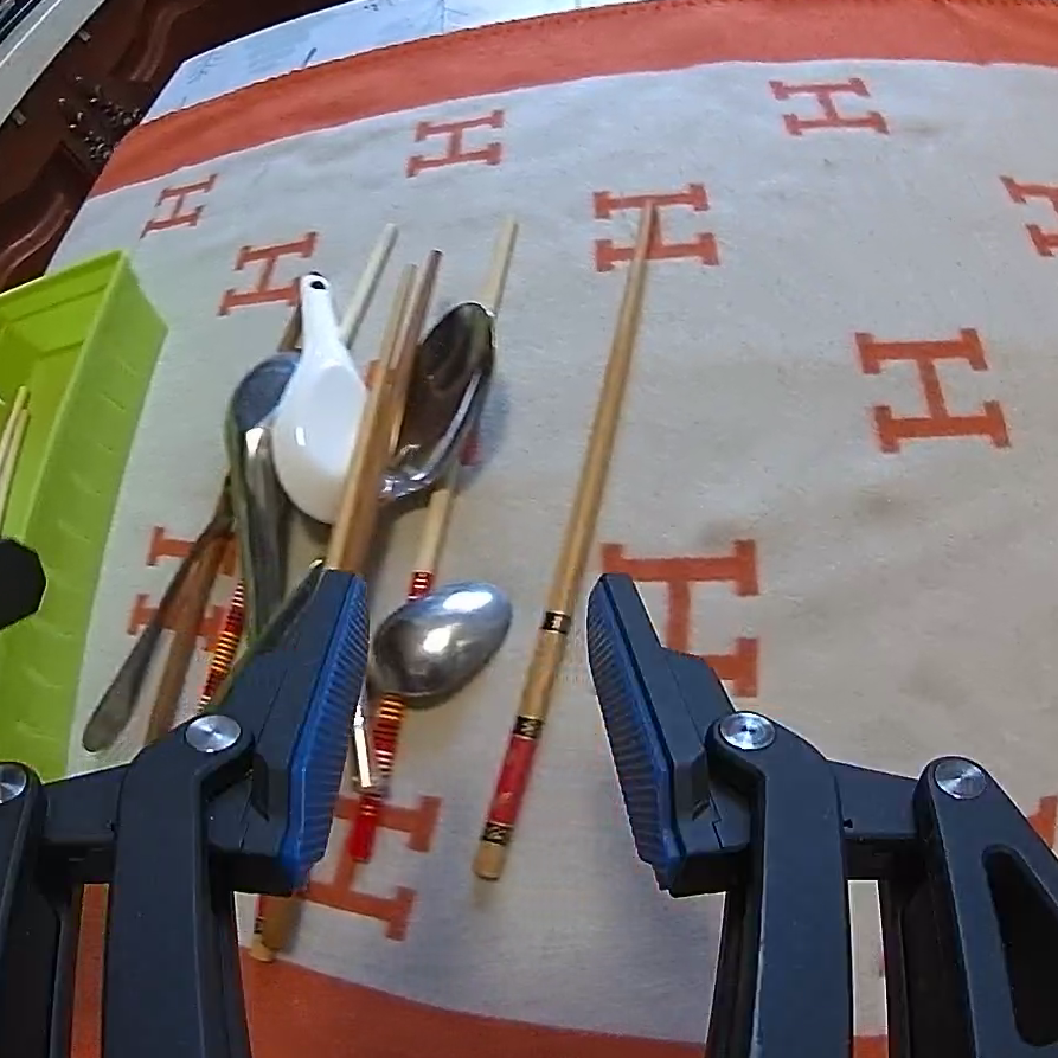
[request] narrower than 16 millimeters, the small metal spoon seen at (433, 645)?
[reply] no
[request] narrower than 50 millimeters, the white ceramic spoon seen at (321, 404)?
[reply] yes
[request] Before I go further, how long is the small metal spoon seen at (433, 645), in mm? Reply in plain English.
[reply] Physically, the small metal spoon seen at (433, 645) is about 45 millimeters in length.
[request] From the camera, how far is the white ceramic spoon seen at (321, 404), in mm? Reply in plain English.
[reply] The range from the camera to the white ceramic spoon seen at (321, 404) is 241 millimeters.
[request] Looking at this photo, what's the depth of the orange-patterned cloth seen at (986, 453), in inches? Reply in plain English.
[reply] Measured from the camera, the orange-patterned cloth seen at (986, 453) is 7.3 inches away.
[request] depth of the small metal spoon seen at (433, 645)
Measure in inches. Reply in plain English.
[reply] The small metal spoon seen at (433, 645) is at a depth of 8.1 inches.
